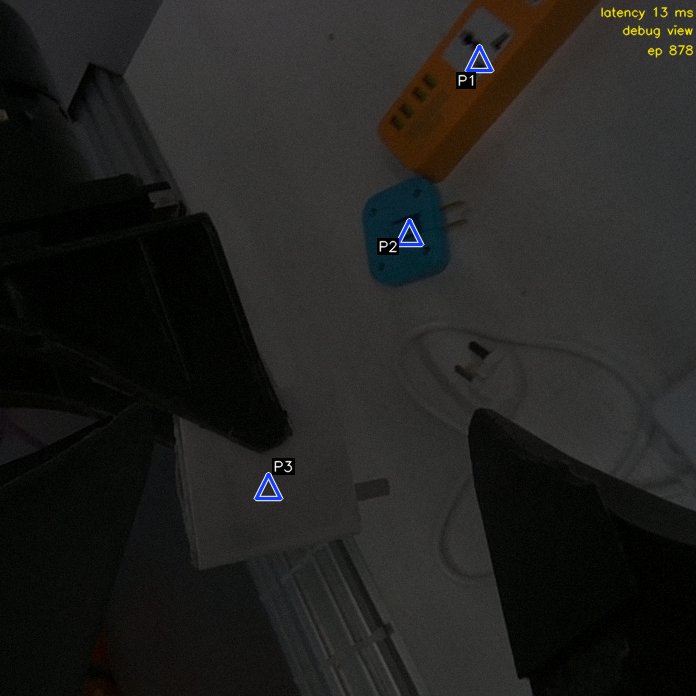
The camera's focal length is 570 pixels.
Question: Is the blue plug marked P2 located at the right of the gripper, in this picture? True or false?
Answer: True

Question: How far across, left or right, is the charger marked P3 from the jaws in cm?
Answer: 1.5 cm left

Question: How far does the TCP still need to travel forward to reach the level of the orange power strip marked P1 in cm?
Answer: 26.3 cm

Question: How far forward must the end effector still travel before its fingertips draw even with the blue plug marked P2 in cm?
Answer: 21.8 cm

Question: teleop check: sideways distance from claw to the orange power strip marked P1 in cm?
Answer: 9.0 cm right

